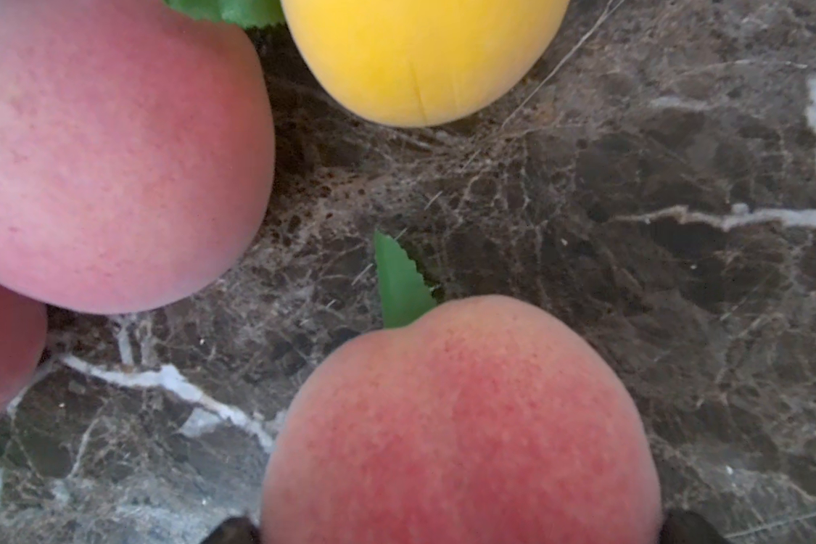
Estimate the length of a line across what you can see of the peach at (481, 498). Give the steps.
Real size ~ 7.1 cm
Edges: (263, 498), (659, 498)
Size in the image = 659 - 263 = 396 px
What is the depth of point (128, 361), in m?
0.161
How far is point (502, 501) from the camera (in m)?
0.077
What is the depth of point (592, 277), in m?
0.150
